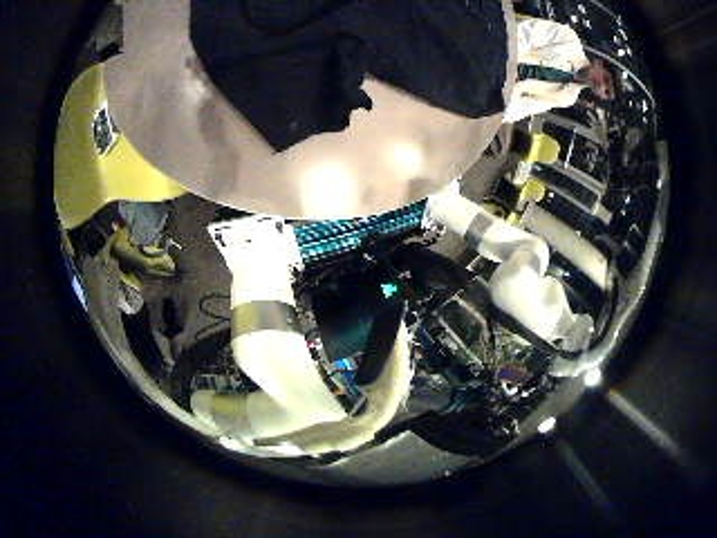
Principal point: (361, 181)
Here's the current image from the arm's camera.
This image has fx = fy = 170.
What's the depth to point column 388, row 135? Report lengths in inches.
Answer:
around 8.8 in
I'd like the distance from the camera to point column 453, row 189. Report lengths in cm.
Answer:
around 44.1 cm
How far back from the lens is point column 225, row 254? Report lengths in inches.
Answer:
around 8.7 in
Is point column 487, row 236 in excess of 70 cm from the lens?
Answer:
no
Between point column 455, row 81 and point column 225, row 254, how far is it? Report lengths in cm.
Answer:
around 47.6 cm
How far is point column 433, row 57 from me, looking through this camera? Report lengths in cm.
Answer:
around 19.5 cm
